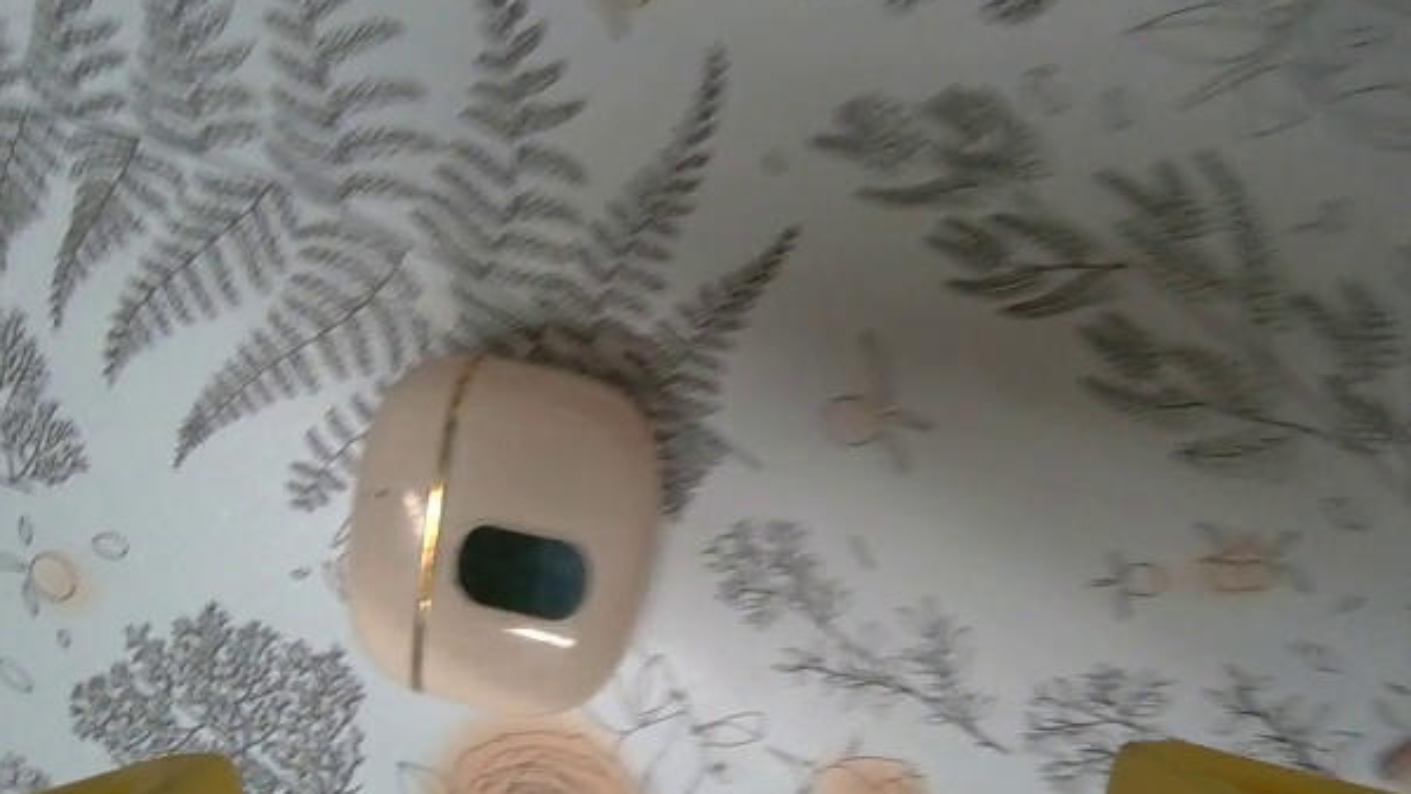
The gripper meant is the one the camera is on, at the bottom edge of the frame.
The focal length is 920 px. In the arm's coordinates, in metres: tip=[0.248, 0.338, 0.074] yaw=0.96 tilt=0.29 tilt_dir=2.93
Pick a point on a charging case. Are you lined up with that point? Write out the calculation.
Charging case: pixel (507, 498)
Spot straight below the gripper: (712, 595)
Error right in the picture ≈ -0.027 m
Error up in the picture ≈ 0.021 m
Picture right, in the arm's axes = (cos(yaw), sin(yaw)) = (cos(0.96), sin(0.96)) = (0.574, 0.819)
Picture up, in the arm's axes = (-sin(yaw), cos(yaw)) = (-0.819, 0.574)
Move = error right × picture right + error up × picture up = -0.027 × (0.574, 0.819) + 0.021 × (-0.819, 0.574) = (-0.033, -0.010) m
New position = tip + move = (0.248, 0.338) + (-0.033, -0.010) = (0.215, 0.328) m
Length of the move = √((-0.033)² + (-0.010)²) = 0.034 m
Lined up (within 0.02 m)? 0.034 ≥ 0.02, so no
